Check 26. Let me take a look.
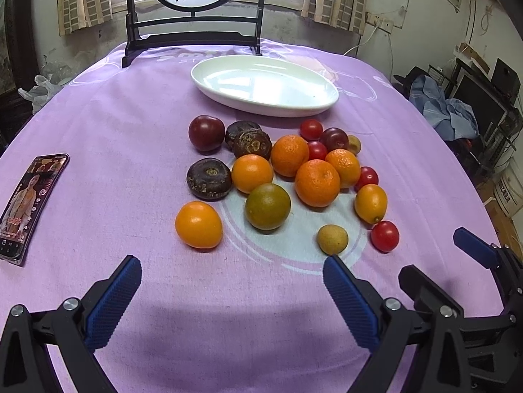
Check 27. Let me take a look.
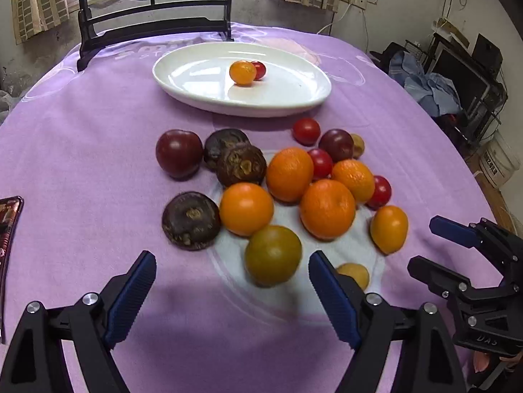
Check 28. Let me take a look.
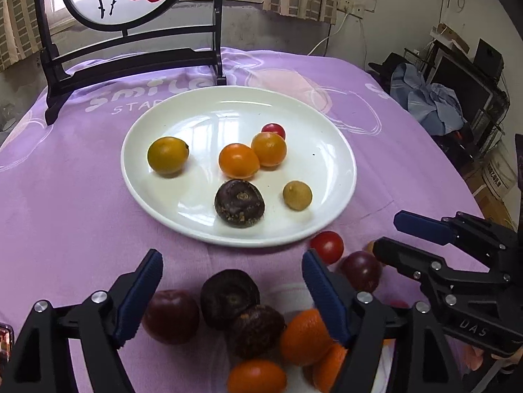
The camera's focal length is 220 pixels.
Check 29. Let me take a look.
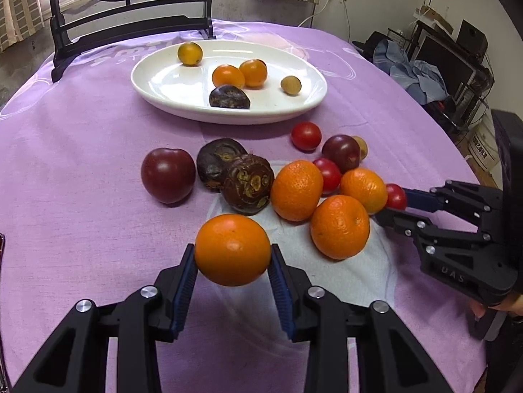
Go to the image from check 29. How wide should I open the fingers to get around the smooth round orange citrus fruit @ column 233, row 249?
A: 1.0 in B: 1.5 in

B

